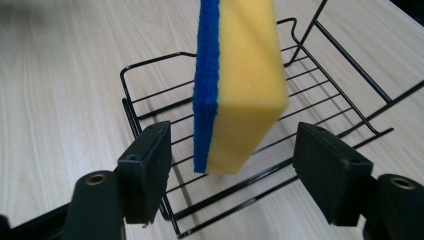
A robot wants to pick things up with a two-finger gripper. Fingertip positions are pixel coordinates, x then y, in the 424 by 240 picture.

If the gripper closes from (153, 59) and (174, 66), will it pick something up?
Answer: No

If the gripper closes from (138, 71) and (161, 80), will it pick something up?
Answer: Yes

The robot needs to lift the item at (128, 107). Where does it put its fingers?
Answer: [[109, 109], [155, 104]]

